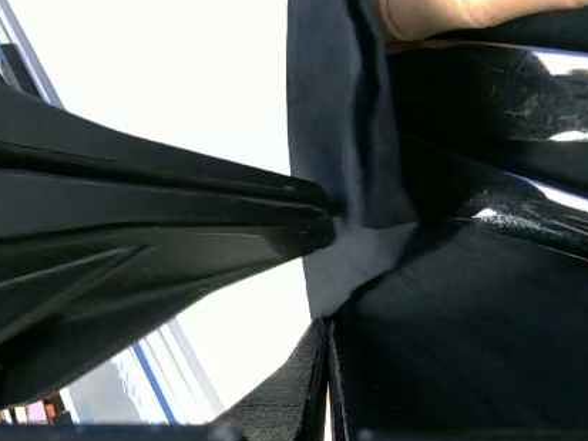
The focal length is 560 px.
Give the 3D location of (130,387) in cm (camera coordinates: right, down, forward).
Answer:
(-11.7, 12.0, 39.9)

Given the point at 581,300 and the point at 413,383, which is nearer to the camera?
the point at 581,300

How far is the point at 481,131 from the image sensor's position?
0.319 feet

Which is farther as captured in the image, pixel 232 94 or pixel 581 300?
pixel 232 94

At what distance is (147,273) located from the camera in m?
0.110

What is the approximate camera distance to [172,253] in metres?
0.105

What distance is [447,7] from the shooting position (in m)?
0.089

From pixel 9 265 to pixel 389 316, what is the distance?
0.259 feet

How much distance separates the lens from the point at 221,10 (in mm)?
170

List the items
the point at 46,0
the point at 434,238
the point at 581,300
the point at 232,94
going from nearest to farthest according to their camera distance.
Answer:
the point at 581,300 → the point at 434,238 → the point at 232,94 → the point at 46,0

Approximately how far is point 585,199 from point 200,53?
0.139 meters

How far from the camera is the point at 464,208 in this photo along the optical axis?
0.104 m

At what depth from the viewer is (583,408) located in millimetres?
92

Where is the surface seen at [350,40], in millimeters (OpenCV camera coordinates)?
(10, -32, 103)

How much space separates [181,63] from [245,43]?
48mm

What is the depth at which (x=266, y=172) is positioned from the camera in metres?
0.111

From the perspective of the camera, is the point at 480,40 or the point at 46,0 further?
the point at 46,0

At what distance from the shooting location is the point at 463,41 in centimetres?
9.6

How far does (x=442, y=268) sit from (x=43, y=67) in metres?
0.367

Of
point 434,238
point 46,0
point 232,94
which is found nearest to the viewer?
point 434,238

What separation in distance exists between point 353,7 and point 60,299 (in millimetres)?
74

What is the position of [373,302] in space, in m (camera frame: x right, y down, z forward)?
(0.019, 0.020, 0.132)

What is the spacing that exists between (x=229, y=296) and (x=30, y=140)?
13.1cm
